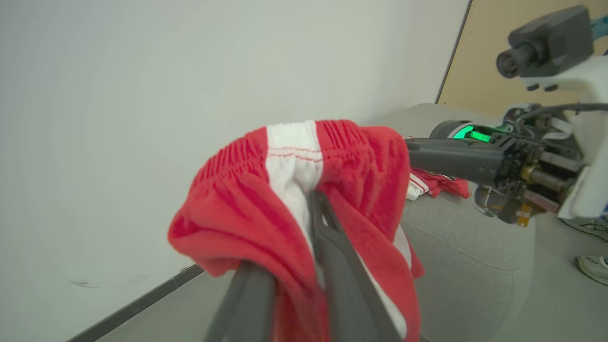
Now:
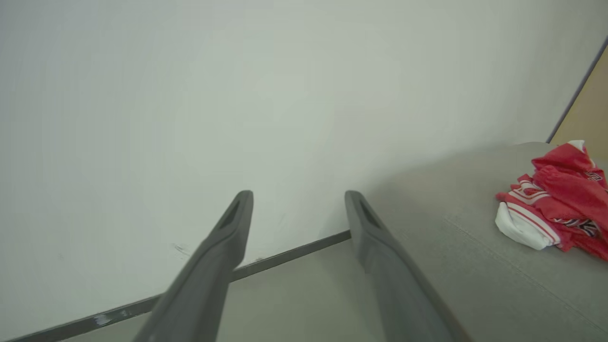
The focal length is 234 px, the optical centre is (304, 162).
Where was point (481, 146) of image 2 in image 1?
[380, 114]
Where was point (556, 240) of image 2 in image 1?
[426, 189]
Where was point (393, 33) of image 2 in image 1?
[266, 20]
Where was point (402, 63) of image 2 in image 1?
[284, 49]
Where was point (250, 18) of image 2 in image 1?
[90, 20]
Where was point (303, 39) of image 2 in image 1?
[164, 35]
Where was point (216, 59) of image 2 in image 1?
[59, 70]
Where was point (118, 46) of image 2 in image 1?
out of view
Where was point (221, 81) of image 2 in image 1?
[73, 94]
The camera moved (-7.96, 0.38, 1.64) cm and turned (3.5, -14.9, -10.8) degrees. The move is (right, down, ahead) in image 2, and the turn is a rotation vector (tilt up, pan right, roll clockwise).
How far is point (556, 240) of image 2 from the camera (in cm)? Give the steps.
Match in image 1: (426, 189)
Lens distortion: too large to triangulate
Depth by eye ~ 34.0 cm
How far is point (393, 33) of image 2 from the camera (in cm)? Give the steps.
Match in image 1: (266, 20)
Lens distortion: small
Without the rotation = (266, 20) rotated by (-3.5, 14.9, 10.8) degrees = (352, 39)
Disparity in x = 352 - 393 = -41 px
Pixels from centre = 352 - 304 = 48 px
Depth = (focal length * move right - pixels from centre * move ahead) / disparity = (234 * (-7.96) - 48 * 1.64) / (-41) = (-1862.64 - 78.72) / (-41) = -1941.36 / (-41) = 47.4 cm
